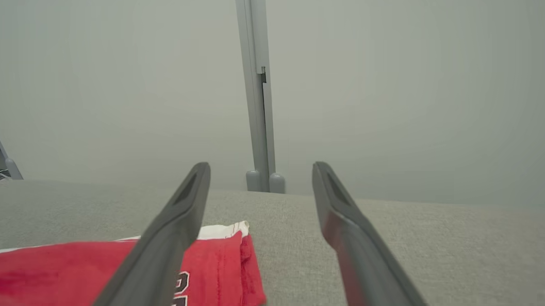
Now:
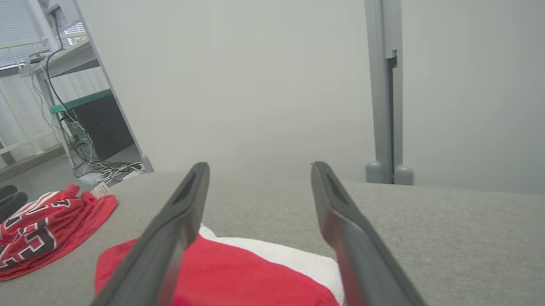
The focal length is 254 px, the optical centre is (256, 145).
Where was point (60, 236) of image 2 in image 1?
out of view
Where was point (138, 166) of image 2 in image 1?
[8, 172]
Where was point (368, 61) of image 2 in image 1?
[243, 75]
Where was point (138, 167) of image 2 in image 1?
[8, 174]
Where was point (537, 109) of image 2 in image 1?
[371, 127]
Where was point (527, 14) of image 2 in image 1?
[362, 47]
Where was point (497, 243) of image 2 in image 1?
[292, 245]
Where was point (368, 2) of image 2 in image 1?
[241, 19]
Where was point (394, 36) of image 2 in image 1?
[262, 53]
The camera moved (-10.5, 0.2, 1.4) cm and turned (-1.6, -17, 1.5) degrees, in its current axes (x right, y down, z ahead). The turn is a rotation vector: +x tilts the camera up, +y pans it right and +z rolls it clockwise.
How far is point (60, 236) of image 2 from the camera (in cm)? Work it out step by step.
In image 1: out of view, so can't triangulate
Estimated depth: about 35.9 cm
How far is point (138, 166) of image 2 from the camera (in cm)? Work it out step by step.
In image 1: (8, 172)
Lens distortion: too large to triangulate
Estimated depth: about 162.5 cm
